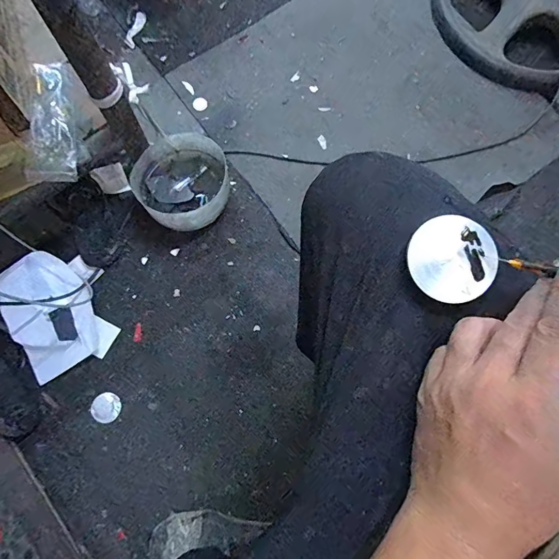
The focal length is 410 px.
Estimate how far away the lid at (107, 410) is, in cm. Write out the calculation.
Edges: (89, 408), (122, 408)
Actual span ≈ 5.4 cm
Apparent span = 122 - 89 = 33 px
Depth = focal length * actual span / apparent span = 410 * 5.4 / 33 = 67.1 cm
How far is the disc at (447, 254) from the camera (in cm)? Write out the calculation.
Edges: (406, 259), (499, 259)
Actual span ≈ 6.2 cm
Apparent span = 499 - 406 = 93 px
Depth = focal length * actual span / apparent span = 410 * 6.2 / 93 = 27.3 cm
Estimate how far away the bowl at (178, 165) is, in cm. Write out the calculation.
Edges: (128, 179), (230, 180)
Actual span ≈ 18.3 cm
Apparent span = sqrt((230 - 128)^2 + (180 - 179)^2) = 102 px
Depth = focal length * actual span / apparent span = 410 * 18.3 / 102 = 73.6 cm
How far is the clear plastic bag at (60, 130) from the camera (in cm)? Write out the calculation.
Edges: (57, 63), (56, 182)
Actual span ≈ 18.5 cm
Apparent span = sqrt((57 - 56)^2 + (182 - 63)^2) = 119 px
Depth = focal length * actual span / apparent span = 410 * 18.5 / 119 = 63.7 cm
